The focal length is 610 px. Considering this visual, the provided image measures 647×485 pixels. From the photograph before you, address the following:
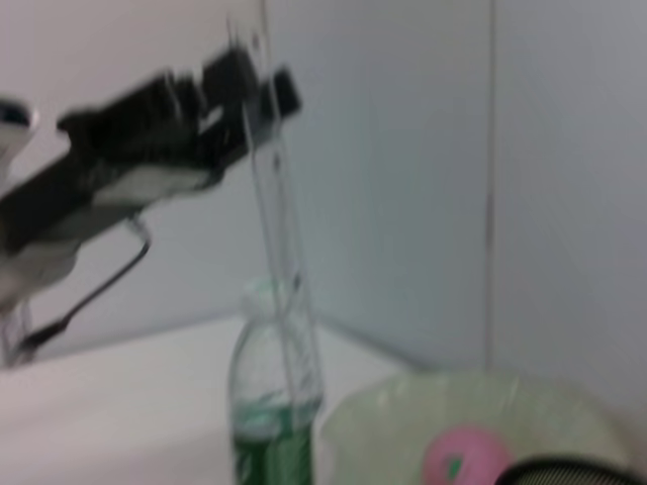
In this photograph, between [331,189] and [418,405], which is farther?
[331,189]

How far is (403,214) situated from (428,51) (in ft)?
0.588

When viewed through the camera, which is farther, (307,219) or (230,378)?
(307,219)

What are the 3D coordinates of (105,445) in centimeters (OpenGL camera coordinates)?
(-21.1, -19.0, -58.2)

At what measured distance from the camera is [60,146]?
782mm

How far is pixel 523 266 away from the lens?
1.878ft

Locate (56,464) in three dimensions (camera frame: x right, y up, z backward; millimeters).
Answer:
(-246, -199, -556)

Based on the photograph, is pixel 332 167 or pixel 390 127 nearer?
pixel 390 127

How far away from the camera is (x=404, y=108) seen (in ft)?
2.211

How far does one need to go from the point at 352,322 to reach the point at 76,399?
0.348m

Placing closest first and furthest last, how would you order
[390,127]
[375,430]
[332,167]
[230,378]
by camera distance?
[230,378], [375,430], [390,127], [332,167]

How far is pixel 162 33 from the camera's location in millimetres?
820

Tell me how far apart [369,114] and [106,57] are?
34.9cm

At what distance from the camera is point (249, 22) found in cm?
87.8

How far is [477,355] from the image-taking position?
2.101 ft

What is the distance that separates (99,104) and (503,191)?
52.4 centimetres

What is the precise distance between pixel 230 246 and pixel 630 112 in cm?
59.3

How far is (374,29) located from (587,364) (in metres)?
0.420

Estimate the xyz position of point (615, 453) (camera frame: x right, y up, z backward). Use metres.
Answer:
(0.202, -0.149, -0.439)

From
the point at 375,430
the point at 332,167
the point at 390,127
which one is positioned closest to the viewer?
the point at 375,430

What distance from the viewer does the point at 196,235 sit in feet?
2.909

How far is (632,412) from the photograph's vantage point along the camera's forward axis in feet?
1.621

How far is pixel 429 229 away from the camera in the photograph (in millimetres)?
671
